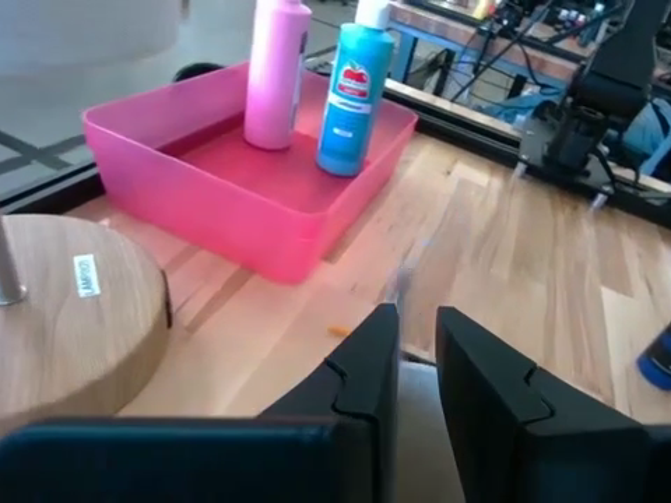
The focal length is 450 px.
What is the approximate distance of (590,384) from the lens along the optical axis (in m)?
0.305

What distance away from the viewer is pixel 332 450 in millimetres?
34

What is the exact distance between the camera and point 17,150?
2.036 metres

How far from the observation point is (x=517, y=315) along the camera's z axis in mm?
352

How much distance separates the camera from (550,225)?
1.599 ft

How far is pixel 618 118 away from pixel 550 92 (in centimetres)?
156.0

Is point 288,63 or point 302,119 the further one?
point 302,119

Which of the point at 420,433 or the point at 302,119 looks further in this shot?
the point at 302,119

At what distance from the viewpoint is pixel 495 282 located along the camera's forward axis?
381 millimetres

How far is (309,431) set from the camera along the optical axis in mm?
35

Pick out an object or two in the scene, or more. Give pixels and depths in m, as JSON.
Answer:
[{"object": "thin blurred paintbrush", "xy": [403, 285], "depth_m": 0.350}, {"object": "teal bottle", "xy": [352, 84], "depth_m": 0.410}, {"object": "pink bottle", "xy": [277, 70], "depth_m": 0.433}]

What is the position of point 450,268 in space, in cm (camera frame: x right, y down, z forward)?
(10.0, 1.5, 38.4)

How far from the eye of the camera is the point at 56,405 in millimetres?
200

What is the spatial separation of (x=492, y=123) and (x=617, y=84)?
9.18 inches

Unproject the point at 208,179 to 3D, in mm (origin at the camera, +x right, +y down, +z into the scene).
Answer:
(-80, -46, 297)

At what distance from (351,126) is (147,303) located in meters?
0.263

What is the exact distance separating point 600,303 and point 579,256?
0.243 feet

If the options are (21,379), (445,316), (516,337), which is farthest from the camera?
(516,337)
